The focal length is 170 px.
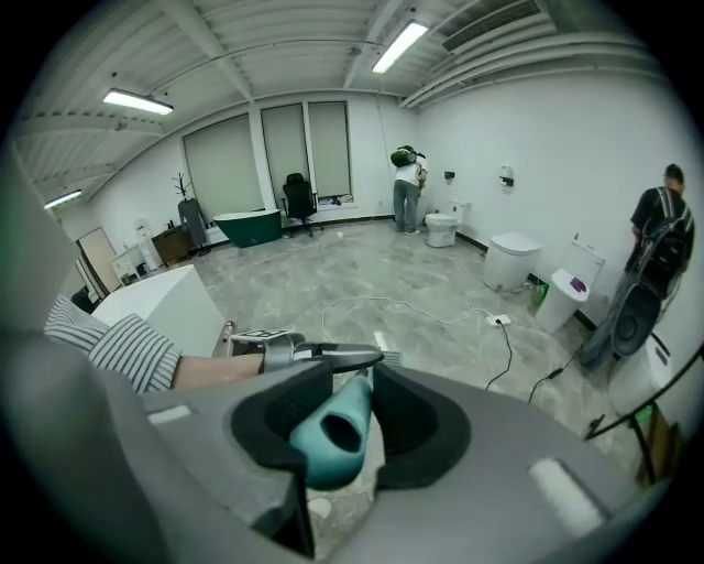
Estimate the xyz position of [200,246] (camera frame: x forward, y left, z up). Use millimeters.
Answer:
(2863, 3360, 769)

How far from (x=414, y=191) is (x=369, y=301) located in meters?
1.941

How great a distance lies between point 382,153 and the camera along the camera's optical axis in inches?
117.48

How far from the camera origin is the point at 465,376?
0.783 metres

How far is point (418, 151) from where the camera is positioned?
288.0 centimetres

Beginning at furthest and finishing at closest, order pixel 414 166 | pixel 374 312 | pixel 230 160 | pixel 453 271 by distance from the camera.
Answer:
pixel 230 160, pixel 414 166, pixel 453 271, pixel 374 312

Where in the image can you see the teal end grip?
(334,432)

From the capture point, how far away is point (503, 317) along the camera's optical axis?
3.485 feet

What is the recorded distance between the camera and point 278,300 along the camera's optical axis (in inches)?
58.06

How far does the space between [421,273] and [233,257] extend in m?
2.896

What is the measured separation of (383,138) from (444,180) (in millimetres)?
1565

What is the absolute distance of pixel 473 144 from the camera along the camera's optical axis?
67.64 inches

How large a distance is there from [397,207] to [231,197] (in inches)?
132.31

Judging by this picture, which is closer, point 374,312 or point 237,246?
point 374,312

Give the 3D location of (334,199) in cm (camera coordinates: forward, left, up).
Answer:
(343.4, 40.3, 178.6)

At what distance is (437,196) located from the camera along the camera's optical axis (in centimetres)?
285.5

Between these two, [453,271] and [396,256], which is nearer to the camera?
[453,271]

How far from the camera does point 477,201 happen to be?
204.2cm
